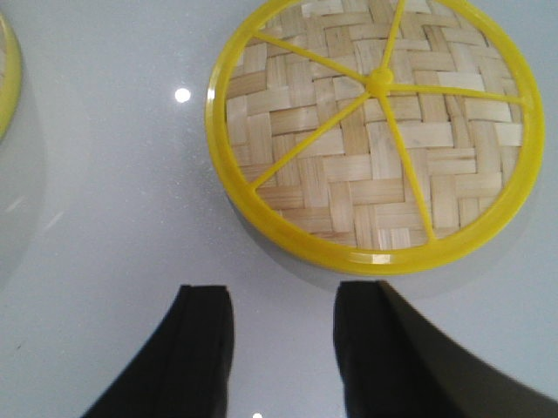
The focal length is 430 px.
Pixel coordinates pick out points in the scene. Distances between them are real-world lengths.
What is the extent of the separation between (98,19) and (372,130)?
23.0 centimetres

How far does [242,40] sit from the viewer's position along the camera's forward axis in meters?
0.303

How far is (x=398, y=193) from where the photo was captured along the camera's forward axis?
0.845 feet

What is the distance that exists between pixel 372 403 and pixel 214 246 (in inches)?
8.30

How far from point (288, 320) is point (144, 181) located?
0.439ft

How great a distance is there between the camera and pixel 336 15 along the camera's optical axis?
298 mm

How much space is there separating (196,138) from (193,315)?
0.725 feet

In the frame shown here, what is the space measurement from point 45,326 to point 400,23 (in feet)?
0.987

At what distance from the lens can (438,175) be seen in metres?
0.260

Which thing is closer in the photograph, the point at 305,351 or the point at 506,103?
the point at 305,351

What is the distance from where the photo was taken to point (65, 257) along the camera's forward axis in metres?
0.279

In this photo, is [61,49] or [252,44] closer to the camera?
[252,44]

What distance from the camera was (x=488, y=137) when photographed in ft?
0.885

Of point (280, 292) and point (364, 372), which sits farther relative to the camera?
point (280, 292)

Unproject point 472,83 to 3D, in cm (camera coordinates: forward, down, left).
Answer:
(27.8, -7.4, -12.6)

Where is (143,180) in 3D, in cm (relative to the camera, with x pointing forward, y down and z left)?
(29.4, -1.3, 9.1)

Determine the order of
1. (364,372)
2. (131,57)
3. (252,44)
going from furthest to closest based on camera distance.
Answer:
(131,57), (252,44), (364,372)

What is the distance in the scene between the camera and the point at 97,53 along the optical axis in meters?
0.325

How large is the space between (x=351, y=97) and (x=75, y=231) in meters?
0.198

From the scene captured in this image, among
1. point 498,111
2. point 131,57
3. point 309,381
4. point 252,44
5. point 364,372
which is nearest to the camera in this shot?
point 364,372

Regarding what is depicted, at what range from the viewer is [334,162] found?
26.1cm

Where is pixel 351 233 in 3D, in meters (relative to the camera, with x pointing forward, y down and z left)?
(0.256, 0.021, -0.045)

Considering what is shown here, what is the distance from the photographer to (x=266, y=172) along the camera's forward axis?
0.873ft
